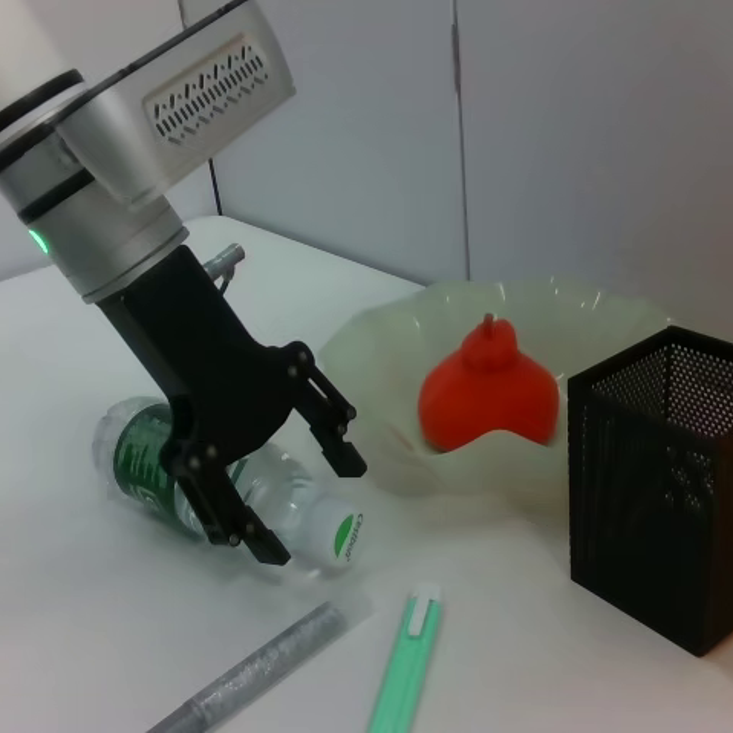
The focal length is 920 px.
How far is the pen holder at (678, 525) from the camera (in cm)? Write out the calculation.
Real size ≈ 13.9 cm
Opposite edges: (680, 328), (680, 645)
Size in pixels = 645 - 328 = 317 px
Distance = focal length · real size / size in pixels = 920 · 13.9 / 317 = 40.3 cm
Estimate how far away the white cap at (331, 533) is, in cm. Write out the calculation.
Real size ≈ 3.3 cm
Opposite edges: (324, 567), (339, 500)
Size in pixels = √((339 - 324)² + (567 - 500)²) = 69 px
Distance = focal length · real size / size in pixels = 920 · 3.3 / 69 = 44.0 cm
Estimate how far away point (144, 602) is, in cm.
46.8
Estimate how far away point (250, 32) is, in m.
0.334
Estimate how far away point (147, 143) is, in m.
0.324
